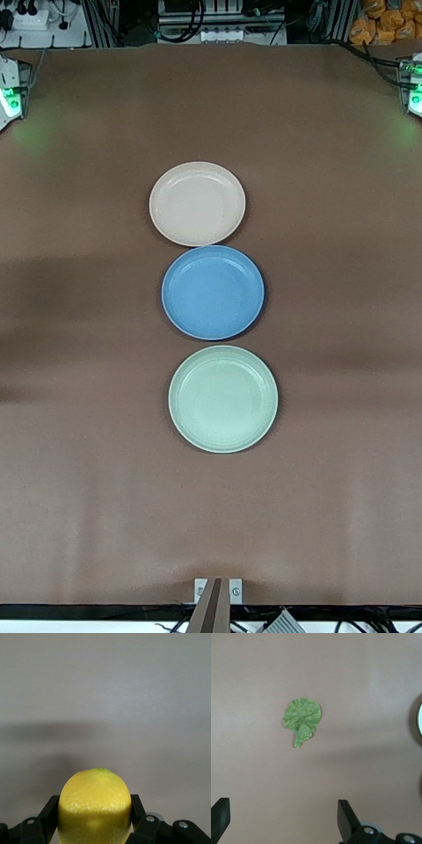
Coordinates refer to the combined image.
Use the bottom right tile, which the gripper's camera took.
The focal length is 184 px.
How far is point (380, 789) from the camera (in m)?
0.572
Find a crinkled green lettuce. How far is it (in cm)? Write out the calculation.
Location: (302, 719)
Edges: (284, 714), (315, 730)
Apparent size = sqrt((315 - 284)^2 + (730 - 714)^2) = 35 px
True size ≈ 10.3 cm
Depth = focal length * true size / apparent size = 184 * 10.3 / 35 = 54.1 cm
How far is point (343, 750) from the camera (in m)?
0.561
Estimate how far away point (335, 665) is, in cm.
54.2
